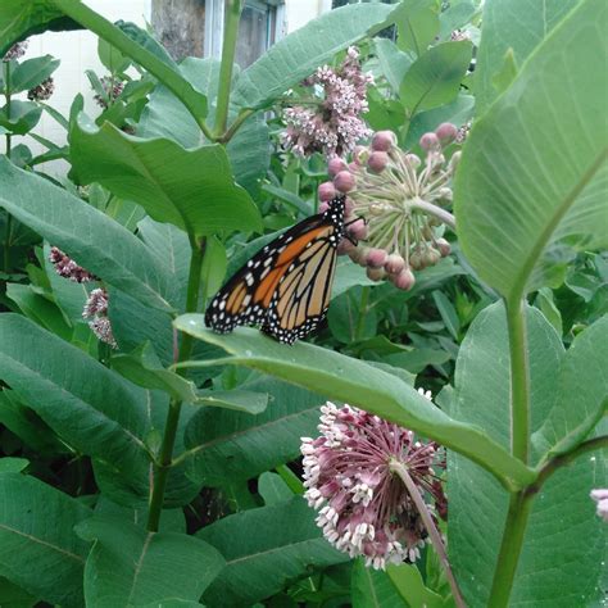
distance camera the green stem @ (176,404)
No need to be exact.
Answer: 64 cm
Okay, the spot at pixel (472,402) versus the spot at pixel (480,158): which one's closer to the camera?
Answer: The spot at pixel (480,158)
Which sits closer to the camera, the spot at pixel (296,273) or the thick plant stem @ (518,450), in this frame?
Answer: The thick plant stem @ (518,450)
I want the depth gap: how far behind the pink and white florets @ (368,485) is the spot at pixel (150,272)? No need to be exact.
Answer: 12 cm
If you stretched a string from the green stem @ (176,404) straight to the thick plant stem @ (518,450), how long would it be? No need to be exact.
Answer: 23 cm
